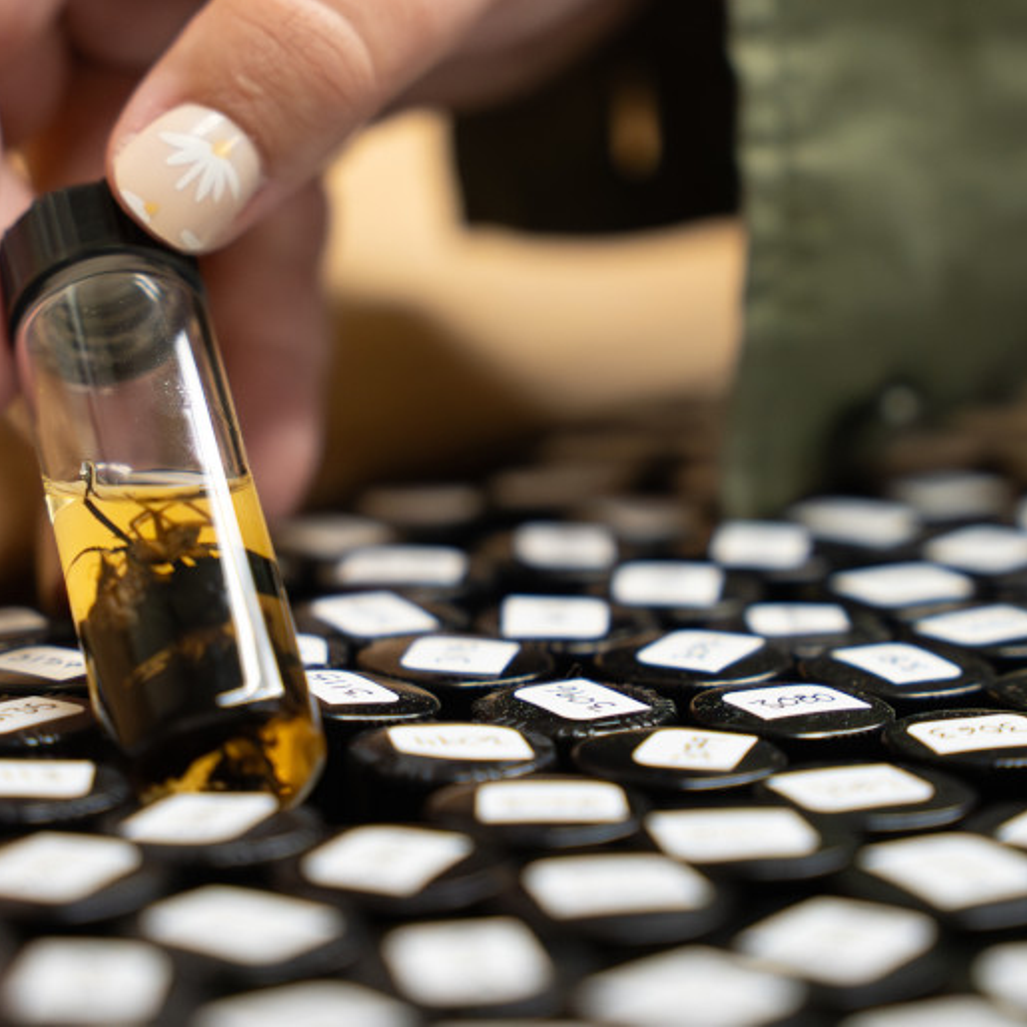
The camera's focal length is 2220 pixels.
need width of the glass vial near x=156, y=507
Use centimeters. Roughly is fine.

2 cm

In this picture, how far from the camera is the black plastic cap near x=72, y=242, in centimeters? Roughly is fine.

20 cm

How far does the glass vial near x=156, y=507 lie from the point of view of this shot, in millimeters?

192 mm

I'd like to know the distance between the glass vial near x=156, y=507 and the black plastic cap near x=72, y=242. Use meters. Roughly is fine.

0.03 m

